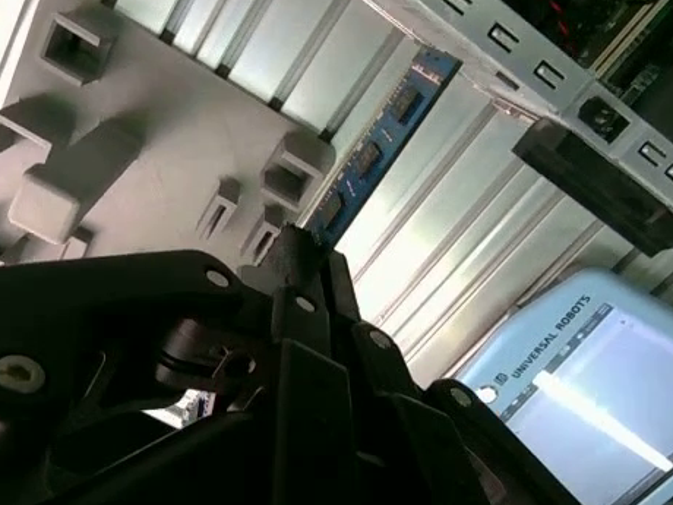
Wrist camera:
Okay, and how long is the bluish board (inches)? 2.2 inches
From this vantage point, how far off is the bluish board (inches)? 6.1 inches
